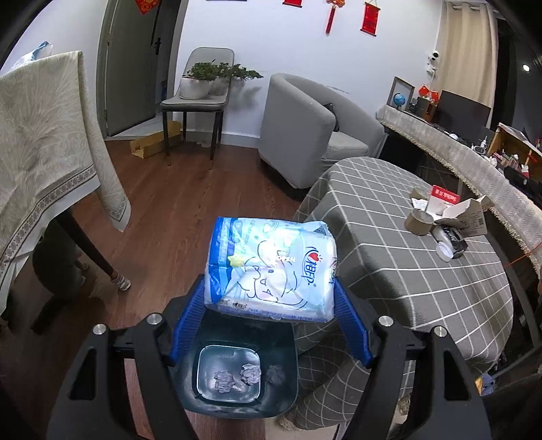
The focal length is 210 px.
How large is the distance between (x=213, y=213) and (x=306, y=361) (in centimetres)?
78.0

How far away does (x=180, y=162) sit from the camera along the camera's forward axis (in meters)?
1.309

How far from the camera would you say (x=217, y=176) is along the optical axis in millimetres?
1236

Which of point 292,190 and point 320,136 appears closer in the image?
point 320,136

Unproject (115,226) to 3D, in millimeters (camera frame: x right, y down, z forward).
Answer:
(-381, 6, 410)

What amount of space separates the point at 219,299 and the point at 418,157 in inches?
79.01

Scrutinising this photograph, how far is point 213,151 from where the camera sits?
1236 mm

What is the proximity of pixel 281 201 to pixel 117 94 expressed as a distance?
2052 millimetres

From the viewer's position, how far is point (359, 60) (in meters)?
1.157

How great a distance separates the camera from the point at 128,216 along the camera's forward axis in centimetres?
42.5

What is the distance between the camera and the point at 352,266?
204 millimetres

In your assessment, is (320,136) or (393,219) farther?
(320,136)

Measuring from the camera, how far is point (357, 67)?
47.39 inches

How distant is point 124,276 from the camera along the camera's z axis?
2.043ft

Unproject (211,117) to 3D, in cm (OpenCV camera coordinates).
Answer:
(-47.3, -86.3, 148.7)

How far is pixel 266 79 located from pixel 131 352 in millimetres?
1701

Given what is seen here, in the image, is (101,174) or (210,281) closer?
(210,281)
